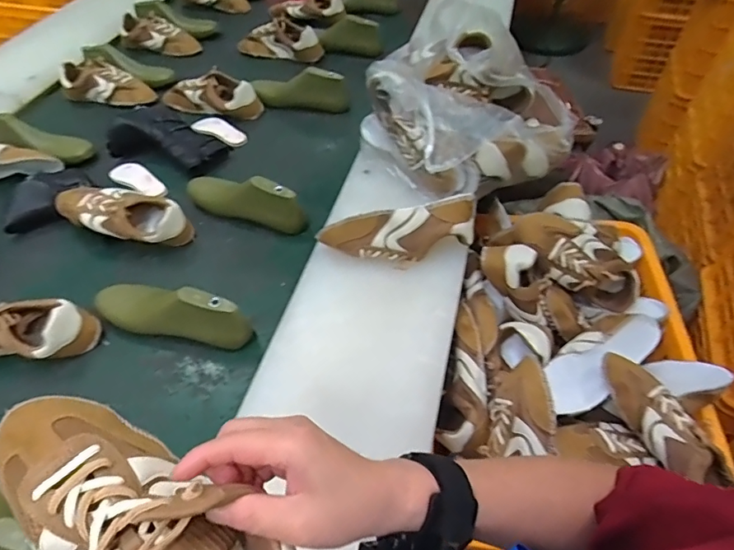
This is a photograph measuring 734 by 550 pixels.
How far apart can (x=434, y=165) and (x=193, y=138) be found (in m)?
0.558

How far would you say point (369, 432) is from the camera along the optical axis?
0.591 metres

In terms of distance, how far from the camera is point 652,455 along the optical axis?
2.094 ft

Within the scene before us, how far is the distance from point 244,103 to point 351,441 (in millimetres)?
793

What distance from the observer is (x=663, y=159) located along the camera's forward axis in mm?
1939

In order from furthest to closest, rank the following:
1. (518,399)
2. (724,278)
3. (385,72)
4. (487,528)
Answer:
(724,278)
(385,72)
(518,399)
(487,528)

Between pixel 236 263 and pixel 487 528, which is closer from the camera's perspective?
pixel 487 528

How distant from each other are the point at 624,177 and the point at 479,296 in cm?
170.6

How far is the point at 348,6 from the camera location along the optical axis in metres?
1.512

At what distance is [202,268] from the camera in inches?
32.71

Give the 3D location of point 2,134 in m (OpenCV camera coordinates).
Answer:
(-0.760, -0.293, 1.002)

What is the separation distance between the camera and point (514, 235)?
792mm

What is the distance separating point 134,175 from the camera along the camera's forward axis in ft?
3.209

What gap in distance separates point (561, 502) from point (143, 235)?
29.05 inches

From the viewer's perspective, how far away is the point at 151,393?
689 mm

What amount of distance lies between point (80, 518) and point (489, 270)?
62.3cm

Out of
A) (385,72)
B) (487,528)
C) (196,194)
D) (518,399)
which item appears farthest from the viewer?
(196,194)

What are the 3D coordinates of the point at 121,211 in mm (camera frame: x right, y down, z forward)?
(-410, -107, 801)

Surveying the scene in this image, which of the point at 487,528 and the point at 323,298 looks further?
the point at 323,298

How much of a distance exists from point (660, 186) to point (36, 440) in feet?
7.335

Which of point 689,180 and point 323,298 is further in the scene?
point 689,180

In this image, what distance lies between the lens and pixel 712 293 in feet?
4.312

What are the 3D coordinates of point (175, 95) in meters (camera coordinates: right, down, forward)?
(-0.455, -0.427, 1.138)
